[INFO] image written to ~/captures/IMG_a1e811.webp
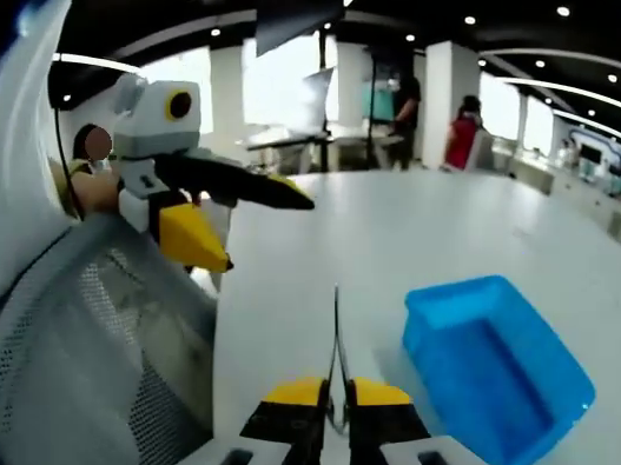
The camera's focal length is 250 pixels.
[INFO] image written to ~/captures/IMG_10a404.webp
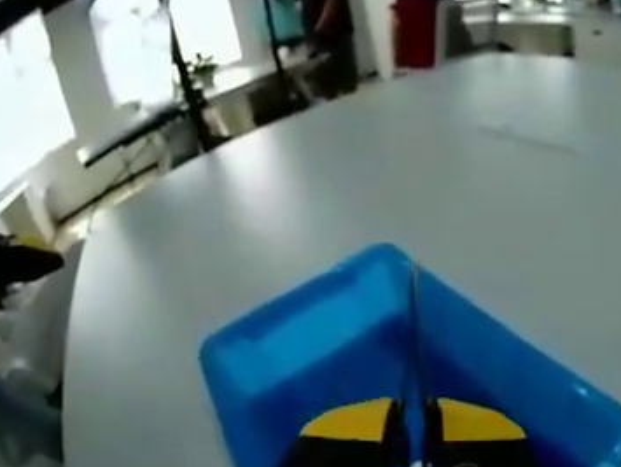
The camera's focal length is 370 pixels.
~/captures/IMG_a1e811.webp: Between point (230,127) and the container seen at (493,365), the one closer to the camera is the container seen at (493,365).
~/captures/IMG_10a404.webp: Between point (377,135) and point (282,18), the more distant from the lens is point (282,18).
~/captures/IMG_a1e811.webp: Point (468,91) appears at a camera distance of 2.99 meters.
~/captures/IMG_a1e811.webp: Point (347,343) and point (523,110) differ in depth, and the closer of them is point (347,343).
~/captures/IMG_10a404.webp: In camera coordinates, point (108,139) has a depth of 0.78 meters.
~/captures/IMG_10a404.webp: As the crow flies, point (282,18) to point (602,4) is 4.52 meters.
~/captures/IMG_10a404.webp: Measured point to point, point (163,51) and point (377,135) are 0.58 meters apart.
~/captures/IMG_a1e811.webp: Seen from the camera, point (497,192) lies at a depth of 0.65 meters.
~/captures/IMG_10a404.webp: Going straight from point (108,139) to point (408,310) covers 0.83 meters.
